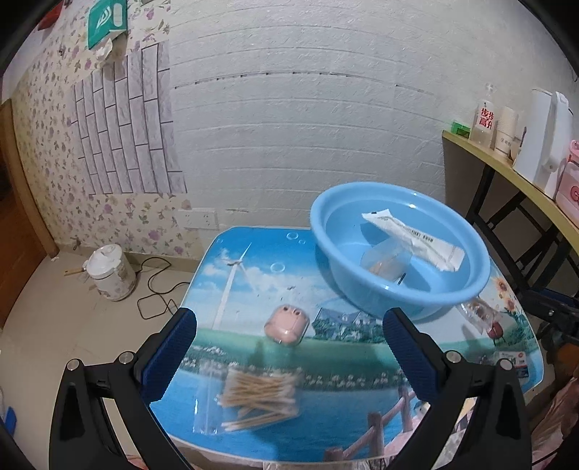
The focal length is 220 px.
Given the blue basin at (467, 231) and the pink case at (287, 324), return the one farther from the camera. The blue basin
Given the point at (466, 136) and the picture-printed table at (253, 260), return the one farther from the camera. The point at (466, 136)
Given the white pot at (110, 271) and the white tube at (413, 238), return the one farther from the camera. The white pot
